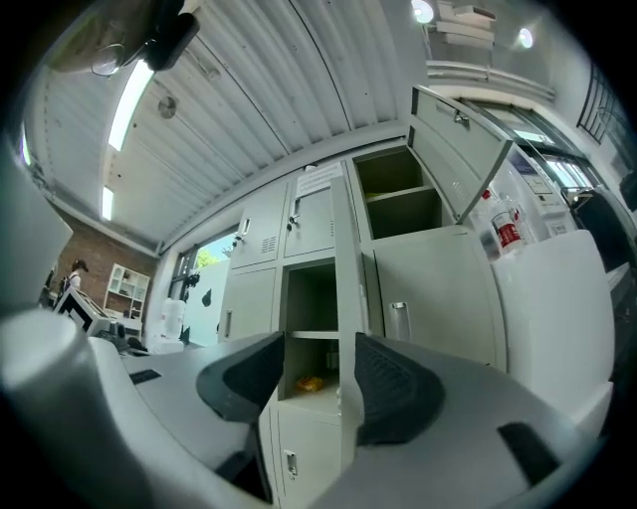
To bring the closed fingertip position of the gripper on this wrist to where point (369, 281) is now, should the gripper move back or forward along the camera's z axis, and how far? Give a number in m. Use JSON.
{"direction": "forward", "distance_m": 0.254}

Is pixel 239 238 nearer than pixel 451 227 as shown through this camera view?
No

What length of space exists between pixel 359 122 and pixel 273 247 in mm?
1585

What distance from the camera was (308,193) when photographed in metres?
0.581

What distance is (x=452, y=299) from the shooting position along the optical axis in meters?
0.261

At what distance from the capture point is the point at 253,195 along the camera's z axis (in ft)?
5.587

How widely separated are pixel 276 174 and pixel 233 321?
1615 mm

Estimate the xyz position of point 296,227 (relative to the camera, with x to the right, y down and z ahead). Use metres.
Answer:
(-0.079, -0.114, 0.540)

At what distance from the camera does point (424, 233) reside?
1.128 ft

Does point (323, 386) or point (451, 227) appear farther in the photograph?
point (323, 386)

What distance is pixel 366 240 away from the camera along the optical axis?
1.332 feet

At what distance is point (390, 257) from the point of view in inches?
14.16

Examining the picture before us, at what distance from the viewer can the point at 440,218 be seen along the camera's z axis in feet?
1.558

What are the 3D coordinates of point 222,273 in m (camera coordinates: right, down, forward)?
(-1.341, 0.222, 1.905)

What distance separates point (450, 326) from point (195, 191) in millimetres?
2953

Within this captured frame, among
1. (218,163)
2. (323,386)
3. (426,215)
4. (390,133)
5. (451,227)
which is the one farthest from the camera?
(218,163)

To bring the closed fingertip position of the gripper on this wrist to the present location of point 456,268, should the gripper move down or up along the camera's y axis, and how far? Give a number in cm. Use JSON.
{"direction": "up", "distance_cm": 2.8}

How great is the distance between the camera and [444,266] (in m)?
0.294

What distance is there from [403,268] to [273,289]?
389 mm

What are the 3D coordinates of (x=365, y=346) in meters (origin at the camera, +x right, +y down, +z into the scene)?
(0.031, 0.057, 0.085)

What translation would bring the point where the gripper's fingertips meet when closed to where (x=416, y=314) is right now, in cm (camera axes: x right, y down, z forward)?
(22.6, 7.3, 18.0)

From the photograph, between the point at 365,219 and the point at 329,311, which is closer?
the point at 365,219

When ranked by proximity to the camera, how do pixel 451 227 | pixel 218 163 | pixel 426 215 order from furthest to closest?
pixel 218 163 → pixel 426 215 → pixel 451 227

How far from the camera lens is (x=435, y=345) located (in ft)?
0.798

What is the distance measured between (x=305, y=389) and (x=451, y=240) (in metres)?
0.629

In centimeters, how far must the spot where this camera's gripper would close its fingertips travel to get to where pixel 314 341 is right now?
57.5

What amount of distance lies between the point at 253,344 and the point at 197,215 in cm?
310.4
